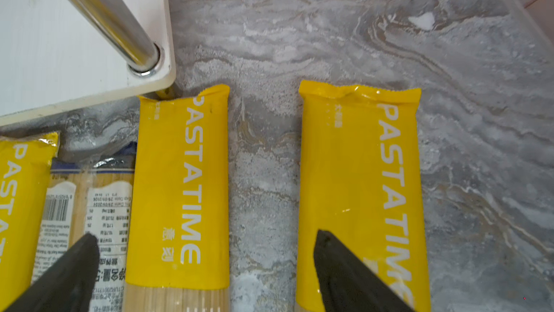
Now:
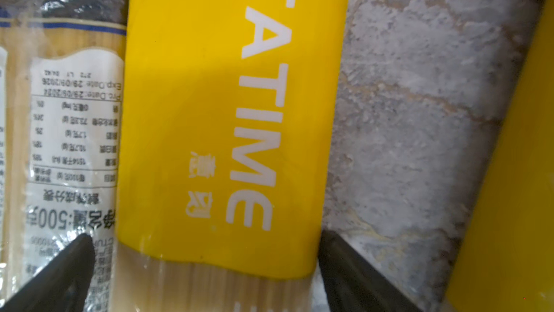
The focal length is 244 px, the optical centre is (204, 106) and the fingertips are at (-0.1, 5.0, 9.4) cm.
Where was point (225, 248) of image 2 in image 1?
[180, 276]
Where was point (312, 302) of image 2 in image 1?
out of view
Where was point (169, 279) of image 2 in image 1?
[154, 297]
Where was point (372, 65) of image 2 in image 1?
[247, 179]
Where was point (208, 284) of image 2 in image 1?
[174, 297]
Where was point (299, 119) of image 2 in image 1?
[208, 207]
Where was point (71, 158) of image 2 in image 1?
[104, 239]
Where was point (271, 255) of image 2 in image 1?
[202, 275]
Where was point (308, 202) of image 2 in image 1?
[217, 246]
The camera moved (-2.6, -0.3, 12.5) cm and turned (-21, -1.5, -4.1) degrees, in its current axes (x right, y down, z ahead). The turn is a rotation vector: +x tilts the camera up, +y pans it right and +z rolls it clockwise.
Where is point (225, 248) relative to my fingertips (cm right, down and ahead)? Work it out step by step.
Same point in image 1: (180, 276)
Lens distortion: small, but non-square pixels can throw off triangulation
Depth by eye ≈ 8.5 cm
Right of the camera ≈ 0.7 cm
Down from the camera ≈ 4.6 cm
From the fingertips = (right, down, depth) − fingertips = (0.7, 4.6, 8.5) − (-0.1, 5.0, 9.4) = (0.8, -0.4, -0.9) cm
Between the fingers? yes
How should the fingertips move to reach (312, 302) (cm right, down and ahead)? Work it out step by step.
Same point in image 1: out of view, so can't triangulate
Depth by eye ≈ 10.6 cm
Right of the camera ≈ 4.7 cm
Down from the camera ≈ 8.0 cm
From the fingertips = (right, down, depth) − fingertips = (4.7, 8.0, 10.6) − (-0.1, 5.0, 9.4) = (4.8, 3.0, 1.2) cm
Between the fingers? no
